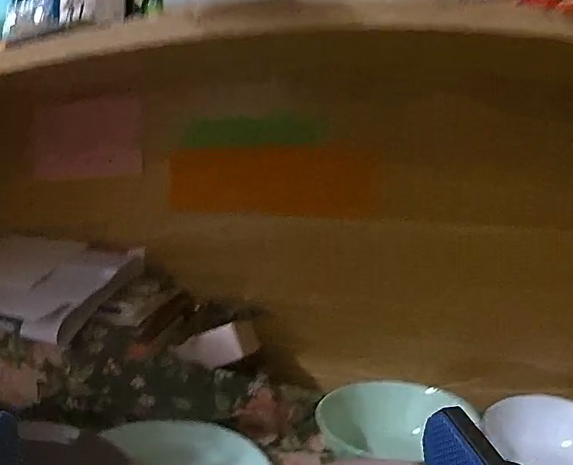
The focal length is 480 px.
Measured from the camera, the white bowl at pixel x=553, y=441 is 0.383 meters away.
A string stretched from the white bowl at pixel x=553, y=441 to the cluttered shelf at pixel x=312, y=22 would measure 0.422 meters.
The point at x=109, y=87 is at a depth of 0.466 meters.
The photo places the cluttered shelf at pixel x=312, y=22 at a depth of 0.214 meters.
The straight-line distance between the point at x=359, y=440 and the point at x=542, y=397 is 0.193 meters.
